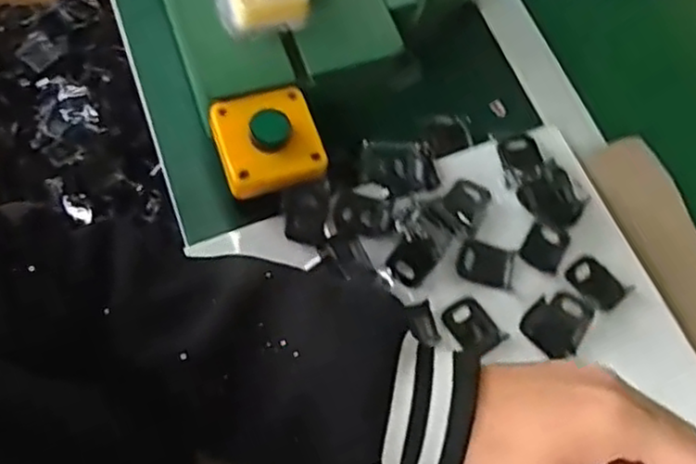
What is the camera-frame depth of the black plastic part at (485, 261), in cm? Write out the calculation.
Edge pixels: (456, 257), (513, 271)
Real size parallel to the image plane ≈ 4.0 cm
Size in pixels = √((513 − 456)² + (271 − 257)²) = 59 px
Focal length ≈ 700 px
Distance = focal length × real size ÷ size in pixels = 700 × 4.0 ÷ 59 = 47.5 cm
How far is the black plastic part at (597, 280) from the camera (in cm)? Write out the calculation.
Edge pixels: (572, 263), (618, 305)
Real size parallel to the image plane ≈ 4.4 cm
Size in pixels = √((618 − 572)² + (305 − 263)²) = 62 px
Distance = focal length × real size ÷ size in pixels = 700 × 4.4 ÷ 62 = 49.7 cm
